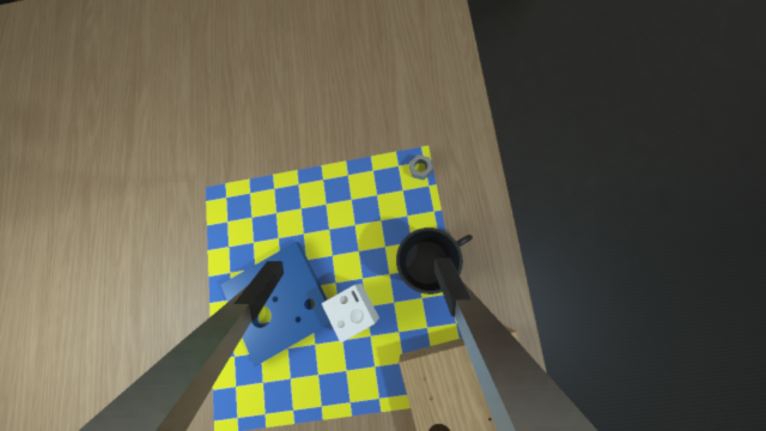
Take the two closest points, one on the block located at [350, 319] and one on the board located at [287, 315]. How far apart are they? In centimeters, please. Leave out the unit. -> 0.7
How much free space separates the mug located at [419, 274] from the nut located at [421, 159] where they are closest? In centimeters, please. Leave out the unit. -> 10.7
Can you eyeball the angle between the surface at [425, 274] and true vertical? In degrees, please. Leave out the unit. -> 90
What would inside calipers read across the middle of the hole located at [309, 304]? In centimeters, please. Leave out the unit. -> 1.9
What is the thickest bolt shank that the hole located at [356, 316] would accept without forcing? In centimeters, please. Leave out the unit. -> 2.2
